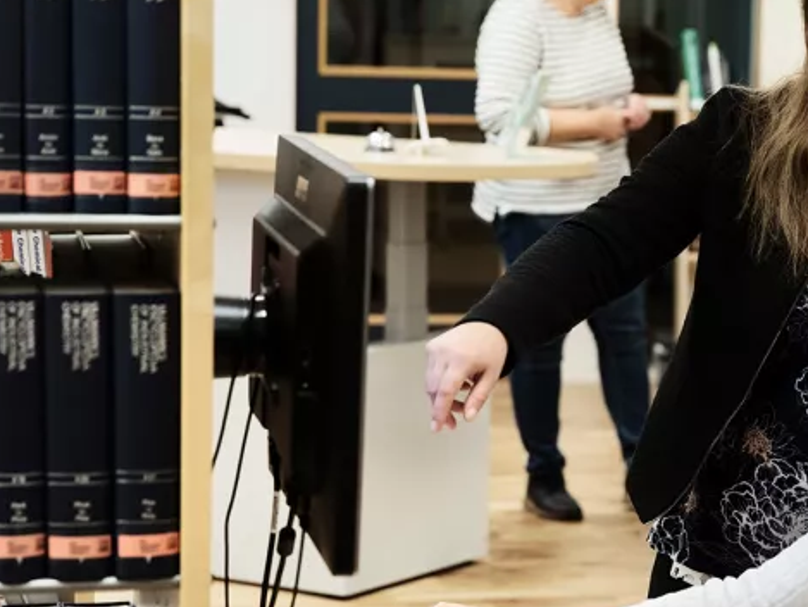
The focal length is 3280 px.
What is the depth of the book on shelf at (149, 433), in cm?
302.9
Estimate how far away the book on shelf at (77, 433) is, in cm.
302.5
